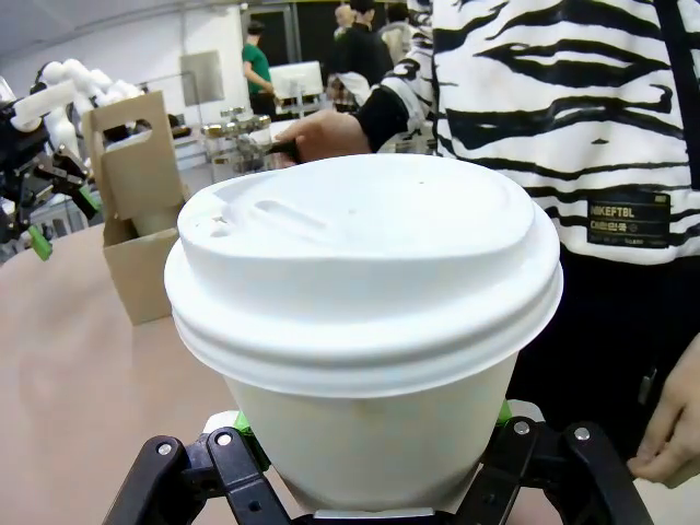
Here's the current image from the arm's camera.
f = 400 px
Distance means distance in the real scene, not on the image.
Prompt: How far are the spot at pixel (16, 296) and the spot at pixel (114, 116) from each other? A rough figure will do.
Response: 356 mm

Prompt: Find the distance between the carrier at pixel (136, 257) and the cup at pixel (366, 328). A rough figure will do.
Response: 353 mm

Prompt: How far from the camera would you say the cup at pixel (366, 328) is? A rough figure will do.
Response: 61 mm

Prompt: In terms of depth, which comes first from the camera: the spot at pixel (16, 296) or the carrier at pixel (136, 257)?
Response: the carrier at pixel (136, 257)

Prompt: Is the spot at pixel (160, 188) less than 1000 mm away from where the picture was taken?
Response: yep

